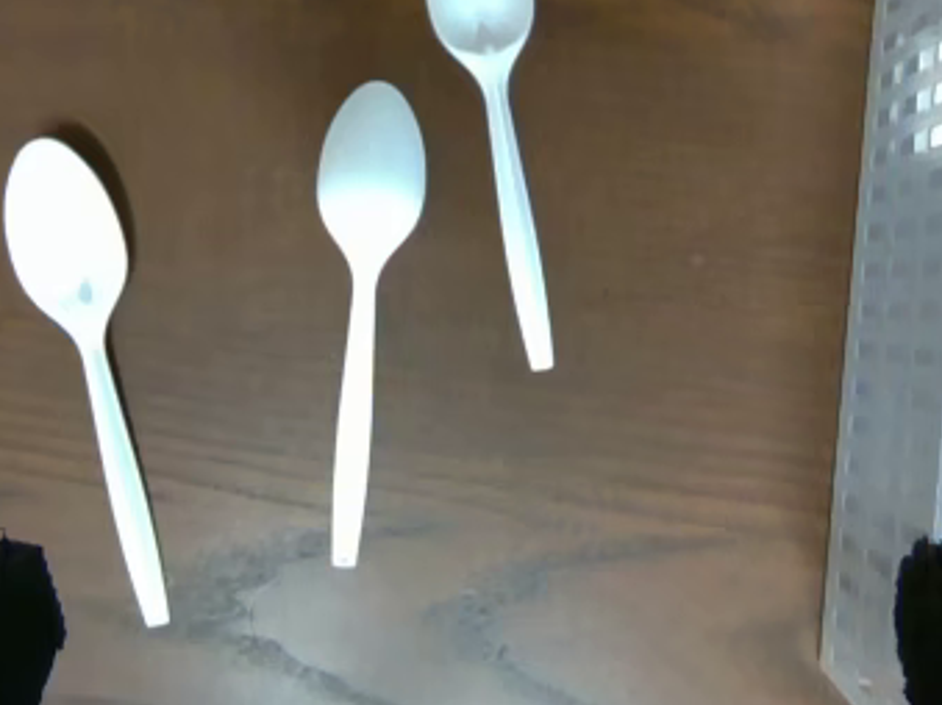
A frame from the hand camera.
(1) Can you confirm the white utensil handle located at <504, 148> lies to the right of the end effector?
Solution: yes
(2) From the wrist camera view, how far is the white plastic spoon located at <376, 162> from the fingertips? Answer in a sentence.
Solution: The white plastic spoon located at <376, 162> is 23.2 centimeters away.
(3) Tell me how far into the scene the white utensil handle located at <504, 148> sits, measured from the camera. Tell me briefly.
Solution: Close to 32.0 centimeters.
